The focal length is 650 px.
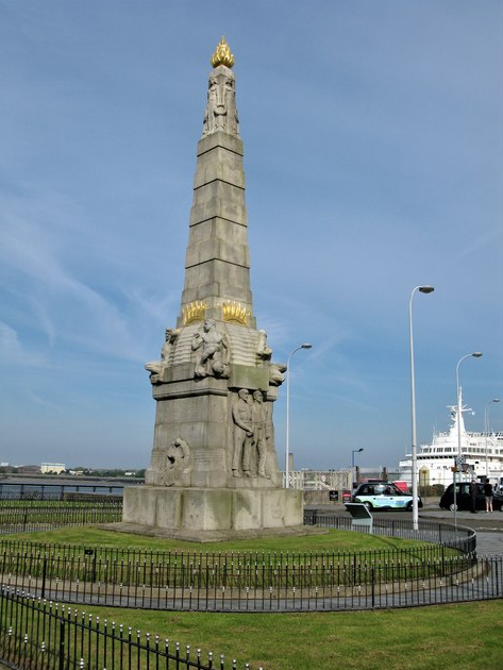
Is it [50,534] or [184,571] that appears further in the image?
[50,534]

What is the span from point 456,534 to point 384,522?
24.3ft

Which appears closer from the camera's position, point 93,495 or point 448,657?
point 448,657

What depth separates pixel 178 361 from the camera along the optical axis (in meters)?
18.9

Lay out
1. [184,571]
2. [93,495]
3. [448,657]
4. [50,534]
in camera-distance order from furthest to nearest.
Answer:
[93,495] → [50,534] → [184,571] → [448,657]

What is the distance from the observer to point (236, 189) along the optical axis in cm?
2066

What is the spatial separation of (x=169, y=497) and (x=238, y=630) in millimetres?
7742

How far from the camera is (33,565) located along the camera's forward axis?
42.9 feet

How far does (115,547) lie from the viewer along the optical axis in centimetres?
1463

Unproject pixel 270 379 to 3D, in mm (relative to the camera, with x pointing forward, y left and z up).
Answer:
(19110, -558, -1287)

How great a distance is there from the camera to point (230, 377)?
17.8 meters

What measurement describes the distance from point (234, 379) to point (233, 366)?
14.0 inches

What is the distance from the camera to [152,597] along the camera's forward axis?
1153cm

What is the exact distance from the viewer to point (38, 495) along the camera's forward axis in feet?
125

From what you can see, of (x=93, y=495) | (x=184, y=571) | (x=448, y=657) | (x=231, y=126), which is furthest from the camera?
(x=93, y=495)

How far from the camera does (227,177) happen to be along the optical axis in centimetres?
2044

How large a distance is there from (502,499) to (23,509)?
1111 inches

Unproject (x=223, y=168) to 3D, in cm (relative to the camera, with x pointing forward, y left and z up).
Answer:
(2042, 86, 519)

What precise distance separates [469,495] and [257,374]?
25977 millimetres

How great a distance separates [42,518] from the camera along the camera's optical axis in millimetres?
24416

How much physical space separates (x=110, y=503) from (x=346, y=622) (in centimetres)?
2262

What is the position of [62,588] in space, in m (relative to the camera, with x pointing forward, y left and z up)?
(12.12, 3.51, -4.70)

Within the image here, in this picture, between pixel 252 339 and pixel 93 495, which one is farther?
pixel 93 495
